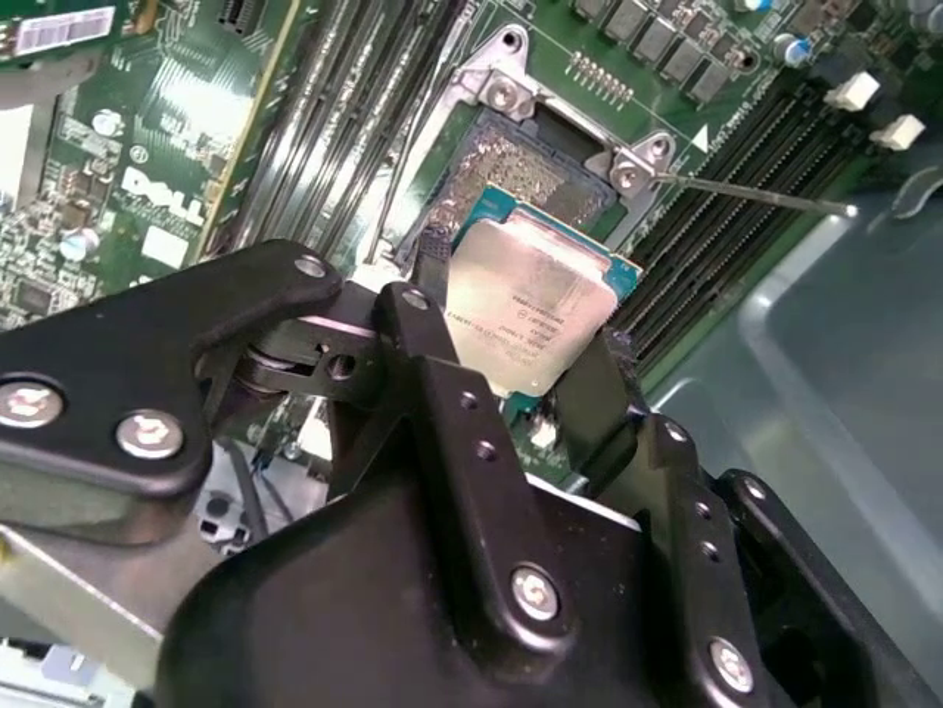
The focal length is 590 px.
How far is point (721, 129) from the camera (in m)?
0.18
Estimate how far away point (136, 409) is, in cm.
6.3
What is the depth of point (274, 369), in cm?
9.9
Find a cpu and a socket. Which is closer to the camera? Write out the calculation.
Cpu: at (545, 288), depth: about 14.2 cm
Socket: at (514, 168), depth: about 18.2 cm
Comparison: 14.2 < 18.2
Closer: cpu
